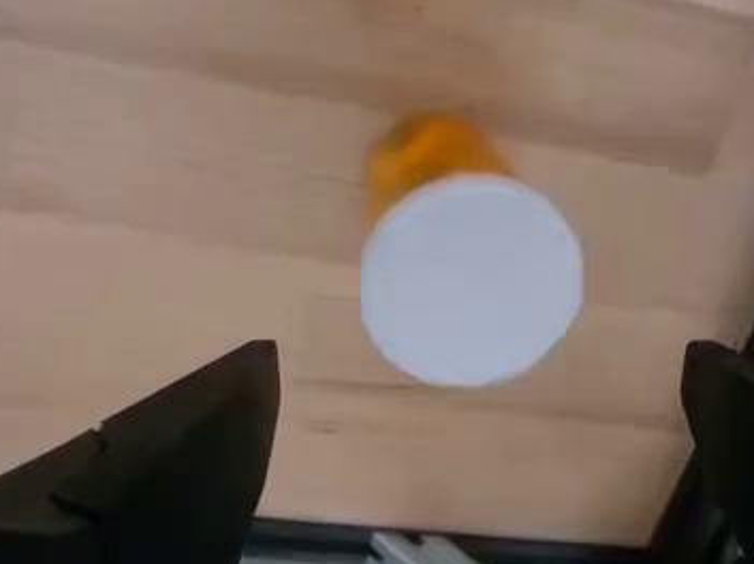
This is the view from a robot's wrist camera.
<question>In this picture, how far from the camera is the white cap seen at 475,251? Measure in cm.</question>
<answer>13.2</answer>
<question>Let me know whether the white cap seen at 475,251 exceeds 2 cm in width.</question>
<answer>yep</answer>
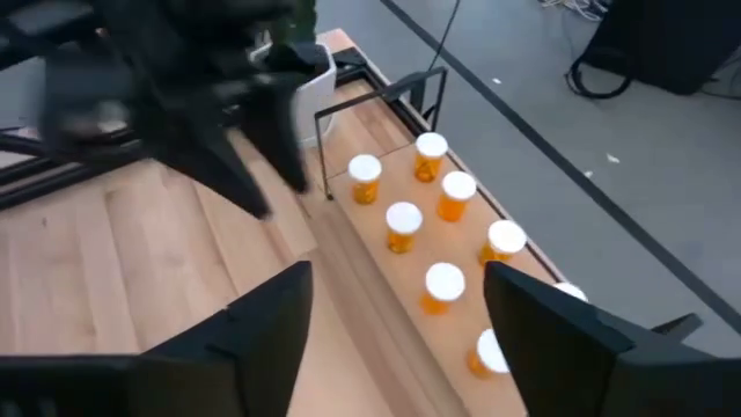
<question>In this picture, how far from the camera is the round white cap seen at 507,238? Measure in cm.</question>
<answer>46.2</answer>
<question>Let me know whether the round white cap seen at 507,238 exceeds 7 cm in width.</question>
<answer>nope</answer>
